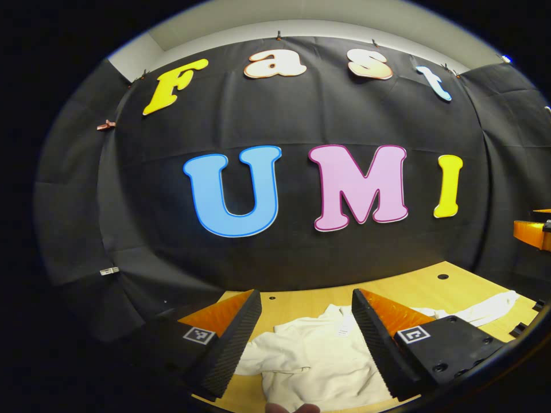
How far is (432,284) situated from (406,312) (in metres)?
0.718

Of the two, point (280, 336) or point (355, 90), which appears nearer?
point (280, 336)

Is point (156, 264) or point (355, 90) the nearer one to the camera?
point (355, 90)

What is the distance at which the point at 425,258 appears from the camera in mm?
582

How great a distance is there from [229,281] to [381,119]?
93.5cm

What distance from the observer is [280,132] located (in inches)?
21.69

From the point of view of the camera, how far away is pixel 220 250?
63.6cm

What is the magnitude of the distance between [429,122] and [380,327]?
84.0cm

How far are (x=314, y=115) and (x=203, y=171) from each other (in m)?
0.422

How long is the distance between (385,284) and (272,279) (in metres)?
0.469

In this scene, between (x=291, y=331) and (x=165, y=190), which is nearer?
(x=291, y=331)

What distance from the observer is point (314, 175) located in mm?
564

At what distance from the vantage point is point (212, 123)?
0.553 m

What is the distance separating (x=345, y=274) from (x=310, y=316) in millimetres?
238

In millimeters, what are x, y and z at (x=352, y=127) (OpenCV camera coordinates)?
(251, -312, 532)

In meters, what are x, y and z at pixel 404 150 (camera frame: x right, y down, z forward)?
(0.454, -0.239, 0.516)

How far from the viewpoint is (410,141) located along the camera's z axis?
509 mm

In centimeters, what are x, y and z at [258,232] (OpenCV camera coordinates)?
(-5.8, 9.8, 60.6)

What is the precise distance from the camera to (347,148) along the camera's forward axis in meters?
0.540

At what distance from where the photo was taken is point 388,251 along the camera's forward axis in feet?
1.945

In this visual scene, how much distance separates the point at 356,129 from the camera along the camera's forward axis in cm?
53.1
